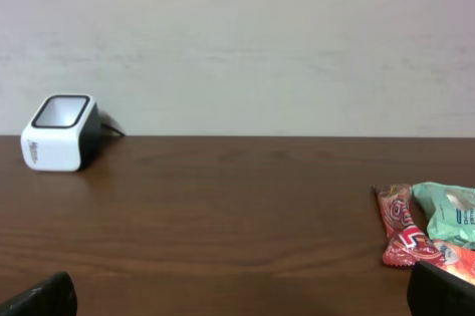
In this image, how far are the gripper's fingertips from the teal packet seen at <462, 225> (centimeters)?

36.5 cm.

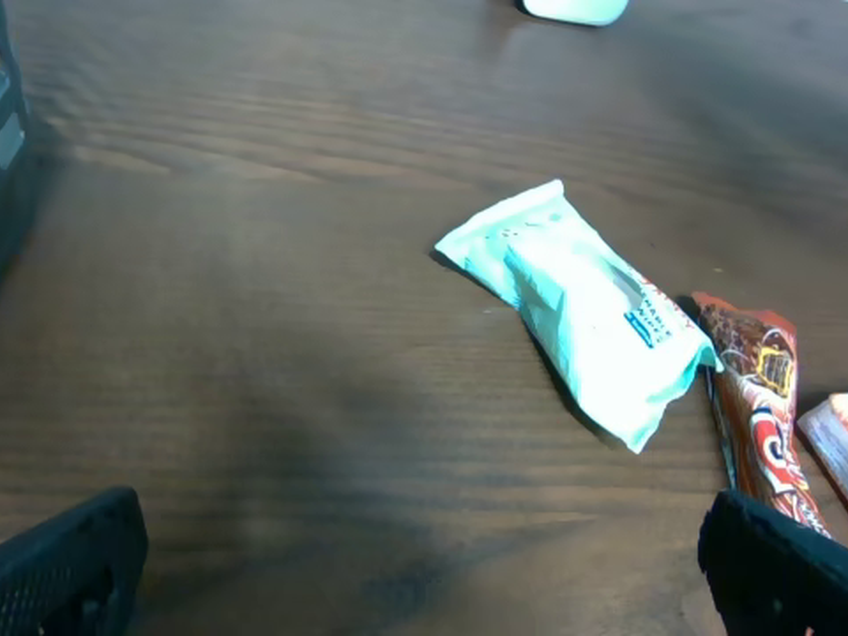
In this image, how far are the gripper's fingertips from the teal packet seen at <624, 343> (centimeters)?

15.9 cm.

